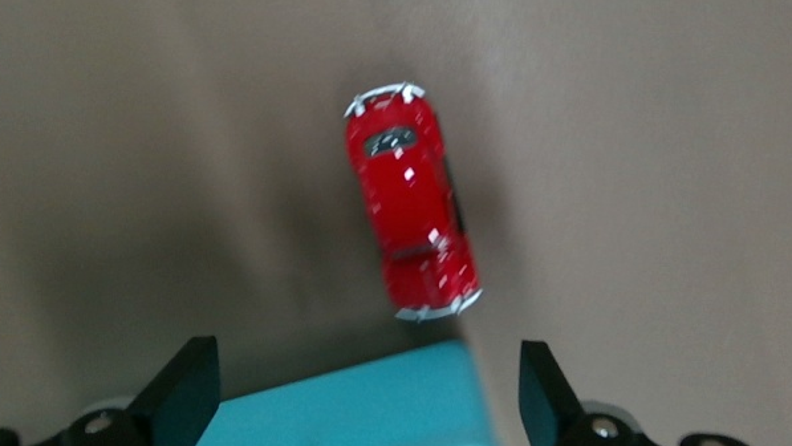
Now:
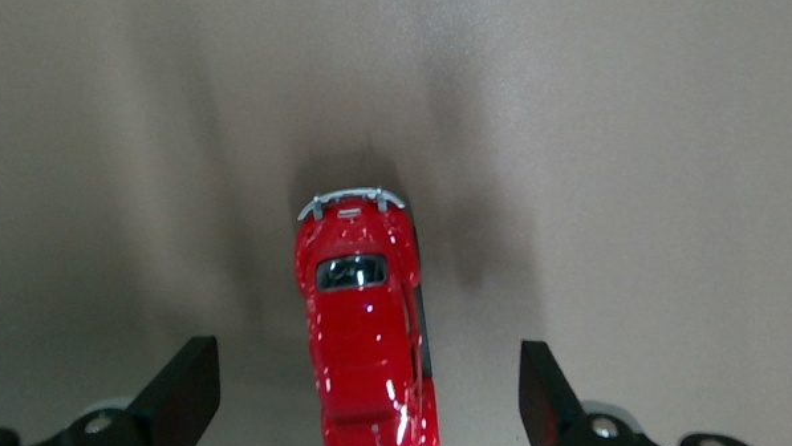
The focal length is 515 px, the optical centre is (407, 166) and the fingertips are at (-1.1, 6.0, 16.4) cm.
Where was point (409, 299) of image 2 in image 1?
[437, 164]
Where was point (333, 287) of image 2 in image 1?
[377, 153]
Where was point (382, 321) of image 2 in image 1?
[417, 174]
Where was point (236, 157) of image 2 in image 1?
[291, 78]
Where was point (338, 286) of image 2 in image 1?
[380, 151]
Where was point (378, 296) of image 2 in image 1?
[411, 155]
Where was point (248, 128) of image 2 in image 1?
[298, 54]
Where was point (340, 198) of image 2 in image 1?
[374, 96]
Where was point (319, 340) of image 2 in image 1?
[371, 197]
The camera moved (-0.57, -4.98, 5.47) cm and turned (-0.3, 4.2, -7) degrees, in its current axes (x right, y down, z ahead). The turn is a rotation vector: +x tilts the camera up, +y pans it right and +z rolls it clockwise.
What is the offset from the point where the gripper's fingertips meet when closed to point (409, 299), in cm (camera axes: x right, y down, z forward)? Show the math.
Match in image 1: (437, 164)
Lens distortion: small
Without the rotation = (437, 164) rotated by (0.3, -4.2, 7) degrees = (399, 163)
Parallax in y = 163 - 299 = -136 px
Pixels from centre = 163 - 166 = -3 px
Depth = (focal length * move down - pixels from centre * move ahead) / parallax = (515 * (-4.98) - (-3) * 5.47) / (-136) = (-2564.7 - (-16.41)) / (-136) = -2548.29 / (-136) = 18.7 cm
Right of the camera = (x - centre x) * depth / focal length = (409 - 407) * 18.7 / 515 = 0.1 cm
Down from the camera = (y - centre y) * depth / focal length = (299 - 166) * 18.7 / 515 = 4.8 cm
Offset = (right, down, depth) - fingertips = (0.1, 4.8, 18.7) - (-1.1, 6.0, 16.4) = (1.2, -1.2, 2.3) cm
Would the fingertips close on that exact spot? no
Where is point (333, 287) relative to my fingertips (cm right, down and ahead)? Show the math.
Match in image 1: (377, 153)
Lens distortion: small
Without the rotation = (377, 153) rotated by (0.3, -4.2, 7) degrees = (341, 144)
Parallax in y = 144 - 287 = -143 px
Pixels from centre = 144 - 166 = -22 px
Depth = (focal length * move down - pixels from centre * move ahead) / parallax = (515 * (-4.98) - (-22) * 5.47) / (-143) = (-2564.7 - (-120.34)) / (-143) = -2444.36 / (-143) = 17.1 cm
Right of the camera = (x - centre x) * depth / focal length = (333 - 407) * 17.1 / 515 = -2.5 cm
Down from the camera = (y - centre y) * depth / focal length = (287 - 166) * 17.1 / 515 = 4.0 cm
Offset = (right, down, depth) - fingertips = (-2.5, 4.0, 17.1) - (-1.1, 6.0, 16.4) = (-1.4, -2.0, 0.7) cm
Would the fingertips close on that exact spot? no
